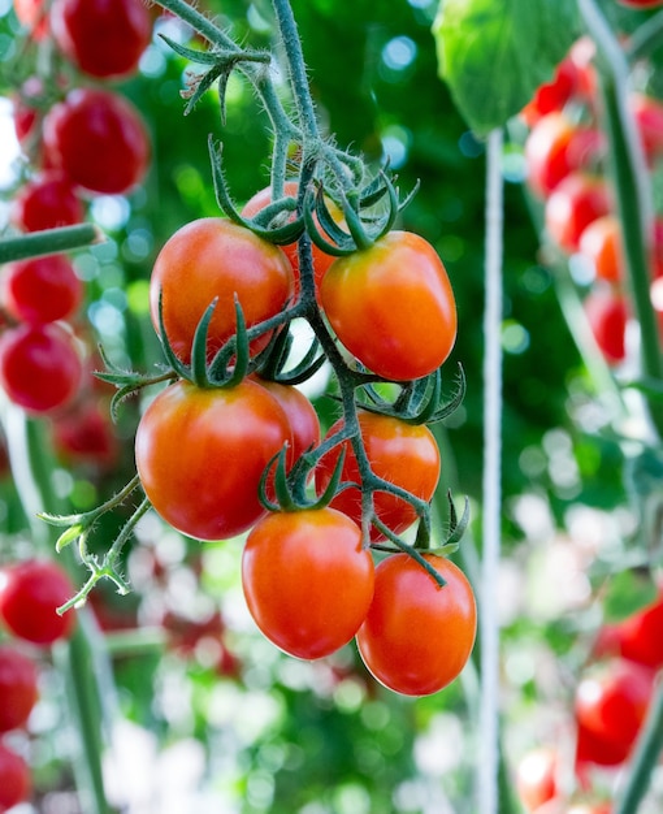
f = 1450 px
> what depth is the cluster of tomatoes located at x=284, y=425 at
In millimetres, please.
About 327 mm.
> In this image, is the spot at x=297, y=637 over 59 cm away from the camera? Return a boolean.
False
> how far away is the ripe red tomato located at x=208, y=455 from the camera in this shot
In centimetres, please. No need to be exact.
About 32 cm.
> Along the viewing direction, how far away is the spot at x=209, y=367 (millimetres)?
About 318 mm.
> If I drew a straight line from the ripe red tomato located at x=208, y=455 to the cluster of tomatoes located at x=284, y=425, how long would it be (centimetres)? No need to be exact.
About 2 cm.
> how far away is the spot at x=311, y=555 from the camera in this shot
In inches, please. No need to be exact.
About 13 in.
